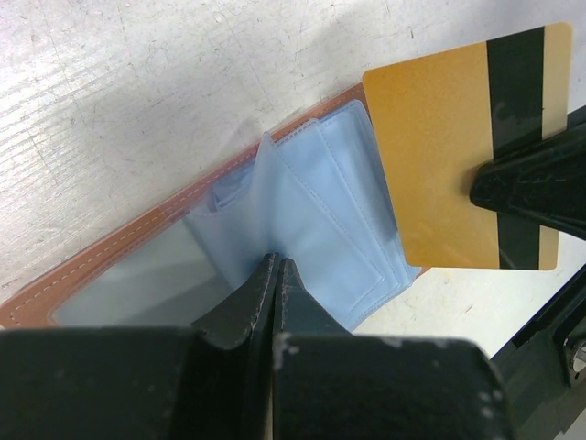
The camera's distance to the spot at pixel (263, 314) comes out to 3.4 inches.
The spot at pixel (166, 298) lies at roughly 5.5 inches from the camera.
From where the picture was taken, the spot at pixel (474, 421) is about 1.1 inches away.
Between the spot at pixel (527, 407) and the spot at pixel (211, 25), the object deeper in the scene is the spot at pixel (527, 407).
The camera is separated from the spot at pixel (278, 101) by 5.5 inches.
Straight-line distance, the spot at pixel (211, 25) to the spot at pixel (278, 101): 1.4 inches.
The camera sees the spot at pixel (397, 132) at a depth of 4.6 inches.
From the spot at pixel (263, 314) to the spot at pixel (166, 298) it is 2.7 inches.
